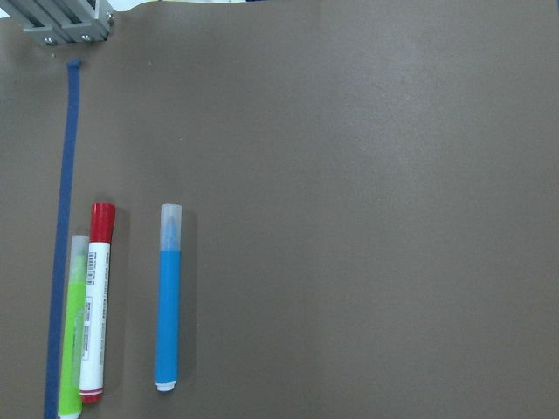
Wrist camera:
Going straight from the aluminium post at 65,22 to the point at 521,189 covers 0.376 metres.
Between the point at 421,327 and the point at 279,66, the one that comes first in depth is the point at 421,327.
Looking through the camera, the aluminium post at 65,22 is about 0.322 metres away.
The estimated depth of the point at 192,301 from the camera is 0.303 metres.
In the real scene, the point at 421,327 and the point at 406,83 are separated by 0.186 metres, point to point.
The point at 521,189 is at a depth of 0.295 metres.
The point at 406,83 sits 0.318 metres from the camera.
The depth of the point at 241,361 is 0.292 metres.
